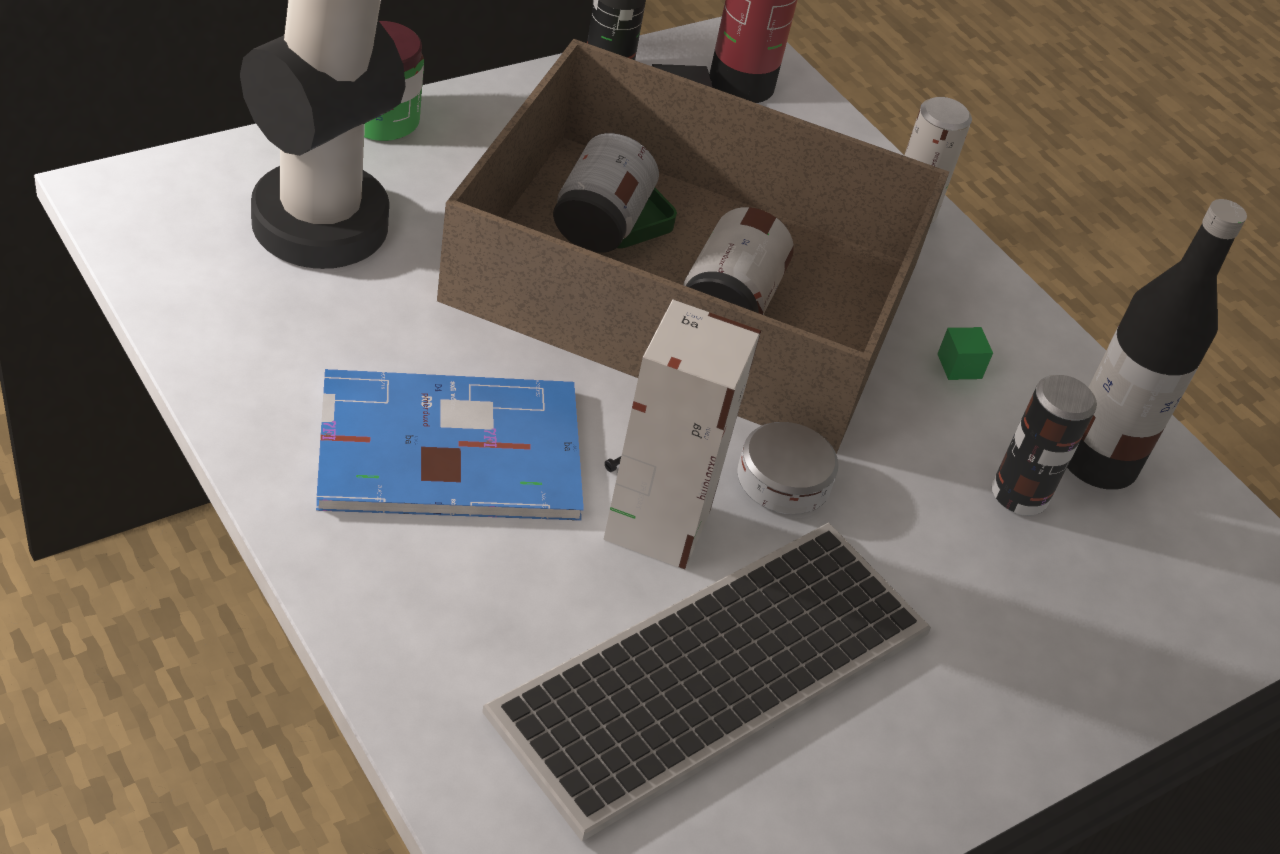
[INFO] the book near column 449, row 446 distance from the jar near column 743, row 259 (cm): 33
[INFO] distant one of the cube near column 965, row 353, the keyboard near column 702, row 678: cube
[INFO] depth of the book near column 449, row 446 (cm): 145
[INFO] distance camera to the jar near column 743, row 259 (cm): 158
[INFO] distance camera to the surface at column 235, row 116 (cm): 203
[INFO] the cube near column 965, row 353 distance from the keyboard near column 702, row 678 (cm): 47
